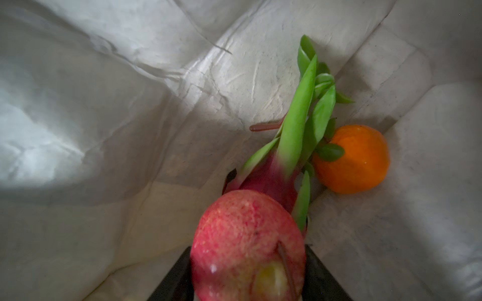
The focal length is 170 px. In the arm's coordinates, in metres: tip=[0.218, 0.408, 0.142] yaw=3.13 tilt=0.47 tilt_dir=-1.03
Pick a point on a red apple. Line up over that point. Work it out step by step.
Red apple: at (247, 242)
Going straight down, the gripper lands at: (243, 253)
Error right in the picture ≈ 0.008 m
Error up in the picture ≈ 0.019 m
Picture right, in the arm's axes = (cos(yaw), sin(yaw)) = (cos(3.13), sin(3.13)) = (-1.000, 0.012)
Picture up, in the arm's axes = (-sin(yaw), cos(yaw)) = (-0.012, -1.000)
Move = error right × picture right + error up × picture up = 0.008 × (-1.000, 0.012) + 0.019 × (-0.012, -1.000) = (-0.008, -0.019) m
Target = tip + move = (0.218, 0.408) + (-0.008, -0.019) = (0.210, 0.389) m
Length of the move = √((-0.008)² + (-0.019)²) = 0.021 m
Lined up before the move (within 0.02 m)? 0.021 ≥ 0.02, so no
